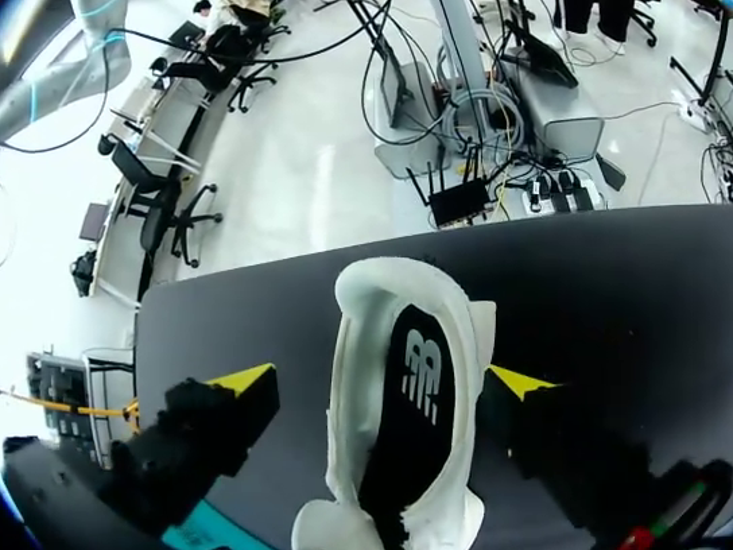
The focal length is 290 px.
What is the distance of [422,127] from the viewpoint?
790 millimetres

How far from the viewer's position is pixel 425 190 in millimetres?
979

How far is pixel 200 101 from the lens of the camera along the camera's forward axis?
2665 mm

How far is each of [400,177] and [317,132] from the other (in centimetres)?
84.9

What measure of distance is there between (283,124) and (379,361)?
2.053m

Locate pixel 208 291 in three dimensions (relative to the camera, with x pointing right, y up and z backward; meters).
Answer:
(-0.244, -0.026, -0.390)

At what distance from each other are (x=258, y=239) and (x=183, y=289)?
1.181 m

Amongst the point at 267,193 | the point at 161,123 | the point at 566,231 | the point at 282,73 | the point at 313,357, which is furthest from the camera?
the point at 161,123

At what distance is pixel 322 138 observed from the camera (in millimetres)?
1518

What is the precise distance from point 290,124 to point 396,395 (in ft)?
6.564

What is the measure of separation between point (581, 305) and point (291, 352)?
27.2cm

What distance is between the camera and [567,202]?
0.700 meters

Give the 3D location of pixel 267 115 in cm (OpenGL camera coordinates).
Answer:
(-81.4, 129.0, -194.5)

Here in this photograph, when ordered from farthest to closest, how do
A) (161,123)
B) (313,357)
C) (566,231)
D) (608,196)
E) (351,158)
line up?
1. (161,123)
2. (351,158)
3. (608,196)
4. (313,357)
5. (566,231)

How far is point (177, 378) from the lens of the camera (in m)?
0.393

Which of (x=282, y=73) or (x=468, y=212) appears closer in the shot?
(x=468, y=212)

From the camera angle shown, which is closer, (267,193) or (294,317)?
(294,317)

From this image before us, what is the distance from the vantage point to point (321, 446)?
24.1cm

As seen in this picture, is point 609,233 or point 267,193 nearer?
point 609,233

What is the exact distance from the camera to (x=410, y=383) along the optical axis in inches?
6.78

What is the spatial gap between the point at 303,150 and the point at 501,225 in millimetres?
1608

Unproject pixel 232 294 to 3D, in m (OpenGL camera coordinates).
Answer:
(-0.182, -0.027, -0.355)

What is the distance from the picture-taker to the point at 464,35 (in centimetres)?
54.8
